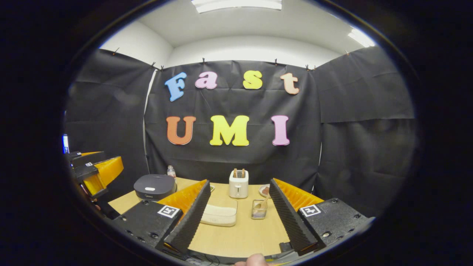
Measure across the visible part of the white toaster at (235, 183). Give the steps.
Actual size ~ 12.5 cm
Edges: (228, 183), (248, 184)
Apparent size = sqrt((248 - 228)**2 + (184 - 183)**2) = 20 px
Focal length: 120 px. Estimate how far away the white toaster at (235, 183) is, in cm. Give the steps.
Distance from the camera = focal length * actual size / apparent size = 120 * 12.5 / 20 = 75.0 cm
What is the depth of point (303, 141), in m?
1.059
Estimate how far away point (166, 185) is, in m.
0.460
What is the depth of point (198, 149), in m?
1.060
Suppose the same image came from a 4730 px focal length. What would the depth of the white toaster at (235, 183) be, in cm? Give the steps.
Distance from the camera = focal length * actual size / apparent size = 4730 * 12.5 / 20 = 2956.2 cm
